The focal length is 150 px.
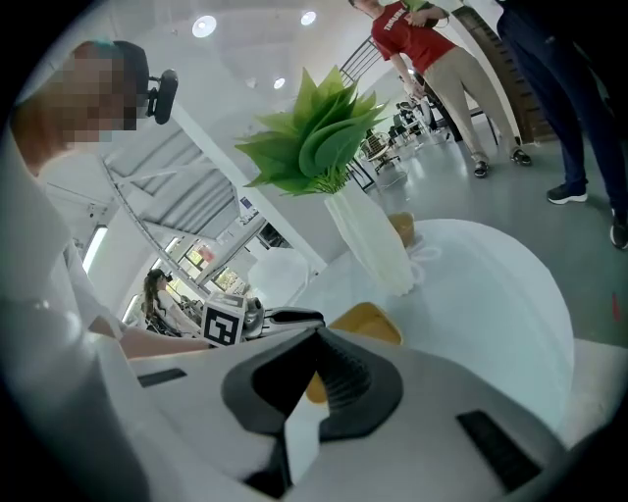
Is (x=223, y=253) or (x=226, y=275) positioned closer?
(x=223, y=253)

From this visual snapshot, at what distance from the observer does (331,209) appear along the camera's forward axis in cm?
19.4

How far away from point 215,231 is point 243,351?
2016 mm

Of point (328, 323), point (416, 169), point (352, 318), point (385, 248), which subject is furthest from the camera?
point (416, 169)

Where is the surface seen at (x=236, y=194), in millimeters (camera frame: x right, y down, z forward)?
(-777, -576, 1303)

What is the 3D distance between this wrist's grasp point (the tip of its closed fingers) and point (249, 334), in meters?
0.143

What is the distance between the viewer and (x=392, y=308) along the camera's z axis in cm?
23.6

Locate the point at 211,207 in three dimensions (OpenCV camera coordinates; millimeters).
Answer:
(-879, -385, 1068)

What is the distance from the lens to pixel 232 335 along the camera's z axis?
0.179 m

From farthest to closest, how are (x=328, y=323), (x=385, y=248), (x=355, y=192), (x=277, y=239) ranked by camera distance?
(x=277, y=239), (x=328, y=323), (x=385, y=248), (x=355, y=192)

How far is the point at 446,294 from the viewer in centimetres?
18.1

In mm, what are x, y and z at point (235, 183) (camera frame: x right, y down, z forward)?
(-314, -272, 511)

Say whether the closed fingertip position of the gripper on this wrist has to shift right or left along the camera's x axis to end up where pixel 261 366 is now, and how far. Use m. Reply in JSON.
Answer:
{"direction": "left", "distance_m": 0.019}

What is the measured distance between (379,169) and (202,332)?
12.188 feet

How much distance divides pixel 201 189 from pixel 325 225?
850 millimetres

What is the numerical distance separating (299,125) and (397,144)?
4.808 meters

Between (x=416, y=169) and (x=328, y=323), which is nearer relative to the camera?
(x=328, y=323)

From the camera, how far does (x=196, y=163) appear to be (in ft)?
1.637

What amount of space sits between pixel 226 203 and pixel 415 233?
1517 millimetres

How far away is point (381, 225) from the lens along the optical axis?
181 millimetres

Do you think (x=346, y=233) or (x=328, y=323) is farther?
(x=328, y=323)

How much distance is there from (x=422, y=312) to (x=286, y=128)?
0.294 meters

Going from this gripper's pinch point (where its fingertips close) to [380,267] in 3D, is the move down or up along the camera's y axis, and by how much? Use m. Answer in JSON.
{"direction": "up", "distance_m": 0.032}

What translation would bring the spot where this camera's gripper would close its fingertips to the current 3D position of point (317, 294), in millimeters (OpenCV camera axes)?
(11, 71, 325)

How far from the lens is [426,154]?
1868mm

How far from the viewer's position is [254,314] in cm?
22.8

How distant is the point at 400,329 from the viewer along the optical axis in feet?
0.647
